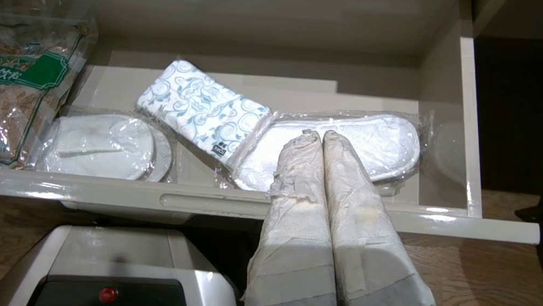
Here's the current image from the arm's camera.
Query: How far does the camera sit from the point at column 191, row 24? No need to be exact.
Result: 0.54 m
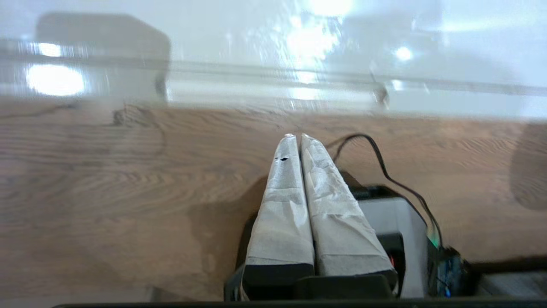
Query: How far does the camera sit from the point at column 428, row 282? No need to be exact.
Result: 0.73 m
